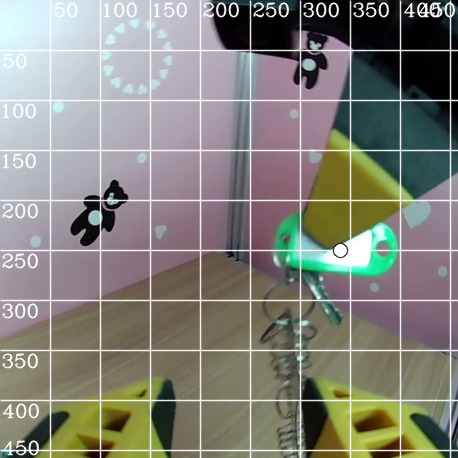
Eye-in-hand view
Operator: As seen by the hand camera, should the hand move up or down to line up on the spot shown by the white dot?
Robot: Up.
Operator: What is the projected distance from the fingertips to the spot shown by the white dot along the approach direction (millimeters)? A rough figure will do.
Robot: 41 mm.
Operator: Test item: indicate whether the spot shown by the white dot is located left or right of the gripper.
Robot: Right.
